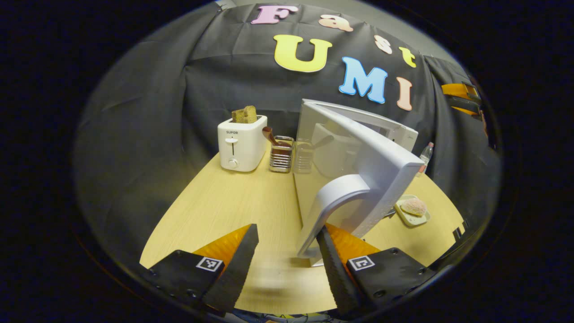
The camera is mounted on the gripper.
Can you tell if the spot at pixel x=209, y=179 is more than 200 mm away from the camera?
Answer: Yep.
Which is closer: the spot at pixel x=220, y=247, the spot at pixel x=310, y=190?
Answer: The spot at pixel x=220, y=247.
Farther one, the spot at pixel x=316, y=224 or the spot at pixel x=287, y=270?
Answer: The spot at pixel x=287, y=270.
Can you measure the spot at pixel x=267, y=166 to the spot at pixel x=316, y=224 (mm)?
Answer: 435 mm.
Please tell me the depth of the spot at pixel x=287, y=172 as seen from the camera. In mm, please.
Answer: 503 mm.
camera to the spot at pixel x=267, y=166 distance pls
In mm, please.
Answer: 534 mm.
